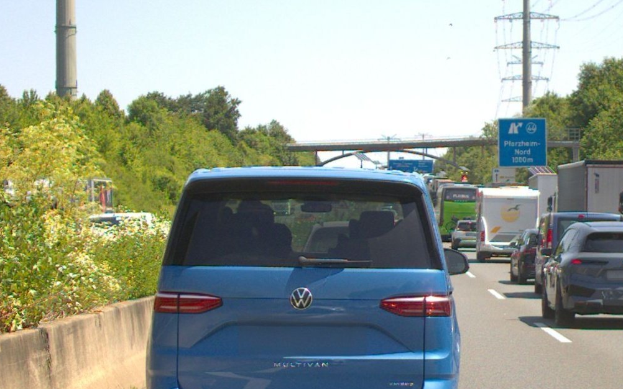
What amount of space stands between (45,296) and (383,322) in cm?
330

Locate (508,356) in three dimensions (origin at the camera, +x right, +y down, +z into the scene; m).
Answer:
(2.36, 1.93, 25.40)

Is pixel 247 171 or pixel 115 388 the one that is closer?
pixel 247 171

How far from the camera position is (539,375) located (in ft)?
72.6

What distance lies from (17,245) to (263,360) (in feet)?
8.32

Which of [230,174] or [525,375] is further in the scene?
[525,375]

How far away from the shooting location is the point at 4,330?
1326 cm

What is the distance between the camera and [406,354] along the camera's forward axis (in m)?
12.4

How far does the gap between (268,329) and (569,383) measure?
31.3 ft

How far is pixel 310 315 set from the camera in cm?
1232

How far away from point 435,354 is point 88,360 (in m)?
4.43

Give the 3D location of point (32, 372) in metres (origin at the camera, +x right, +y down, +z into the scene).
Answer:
(-1.81, 1.15, 13.85)

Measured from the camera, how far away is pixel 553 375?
72.6 feet

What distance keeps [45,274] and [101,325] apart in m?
2.25

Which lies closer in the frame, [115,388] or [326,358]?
[326,358]

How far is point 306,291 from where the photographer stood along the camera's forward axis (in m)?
12.3

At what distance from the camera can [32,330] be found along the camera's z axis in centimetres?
1444

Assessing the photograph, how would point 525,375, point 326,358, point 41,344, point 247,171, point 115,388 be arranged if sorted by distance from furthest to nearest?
1. point 525,375
2. point 115,388
3. point 41,344
4. point 247,171
5. point 326,358

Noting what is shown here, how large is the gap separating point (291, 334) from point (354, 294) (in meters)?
0.44

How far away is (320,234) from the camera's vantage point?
40.7ft

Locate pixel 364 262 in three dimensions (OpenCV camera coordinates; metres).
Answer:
(0.30, 0.39, 12.26)

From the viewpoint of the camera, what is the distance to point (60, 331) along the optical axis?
592 inches

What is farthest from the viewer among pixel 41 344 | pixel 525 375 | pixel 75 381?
pixel 525 375
